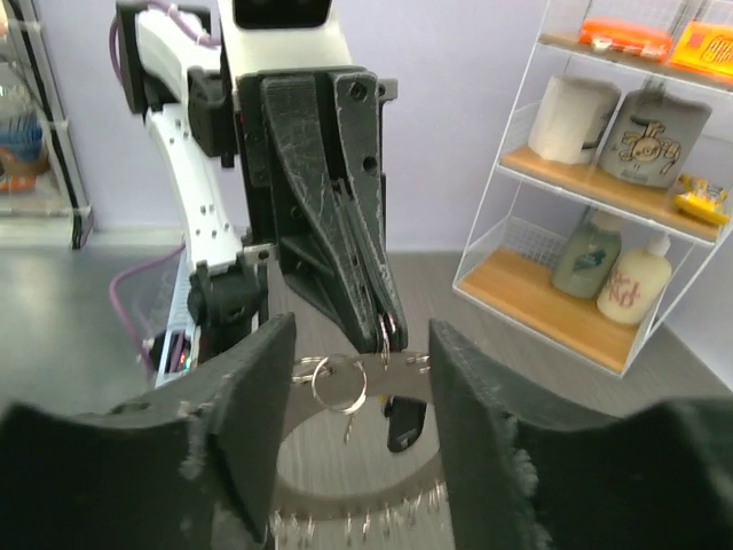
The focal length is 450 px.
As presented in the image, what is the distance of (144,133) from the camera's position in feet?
2.334

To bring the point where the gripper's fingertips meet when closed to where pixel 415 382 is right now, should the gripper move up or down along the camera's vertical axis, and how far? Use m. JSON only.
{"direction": "down", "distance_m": 0.026}

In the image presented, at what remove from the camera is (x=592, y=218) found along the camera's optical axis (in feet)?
2.463

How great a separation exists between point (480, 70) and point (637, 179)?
0.307m

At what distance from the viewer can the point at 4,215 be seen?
0.787 meters

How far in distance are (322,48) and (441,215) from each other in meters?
0.729

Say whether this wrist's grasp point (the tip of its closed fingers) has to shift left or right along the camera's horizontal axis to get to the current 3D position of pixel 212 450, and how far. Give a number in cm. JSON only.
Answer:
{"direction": "left", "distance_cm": 2.2}

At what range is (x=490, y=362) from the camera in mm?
102

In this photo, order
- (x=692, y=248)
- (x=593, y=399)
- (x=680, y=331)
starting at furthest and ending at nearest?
(x=680, y=331), (x=692, y=248), (x=593, y=399)

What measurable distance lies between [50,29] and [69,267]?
0.343 metres

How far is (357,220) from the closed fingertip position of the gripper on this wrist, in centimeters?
6.1

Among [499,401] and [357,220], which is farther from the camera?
[357,220]

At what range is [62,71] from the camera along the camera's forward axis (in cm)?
64.4

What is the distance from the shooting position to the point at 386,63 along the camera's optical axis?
71.6cm

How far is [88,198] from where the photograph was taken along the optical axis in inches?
29.78

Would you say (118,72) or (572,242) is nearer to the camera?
(118,72)

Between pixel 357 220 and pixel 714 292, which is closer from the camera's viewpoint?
pixel 357 220

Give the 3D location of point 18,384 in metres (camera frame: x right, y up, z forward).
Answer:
(-0.417, -0.131, 0.529)

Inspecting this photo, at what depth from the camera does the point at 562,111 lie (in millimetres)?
638

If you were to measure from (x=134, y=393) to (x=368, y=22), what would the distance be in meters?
0.612

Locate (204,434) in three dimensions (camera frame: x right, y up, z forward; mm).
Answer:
(-25, -24, 67)

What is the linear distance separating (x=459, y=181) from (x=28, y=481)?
2.902ft

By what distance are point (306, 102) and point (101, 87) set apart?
63.5 centimetres

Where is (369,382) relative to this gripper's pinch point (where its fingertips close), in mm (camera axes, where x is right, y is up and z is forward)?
(3, -25, 29)

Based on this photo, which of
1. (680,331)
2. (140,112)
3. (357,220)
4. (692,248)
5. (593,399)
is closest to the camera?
(357,220)

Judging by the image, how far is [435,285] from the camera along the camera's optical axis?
0.800m

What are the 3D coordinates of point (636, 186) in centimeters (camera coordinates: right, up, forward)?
(38.3, 12.6, 63.5)
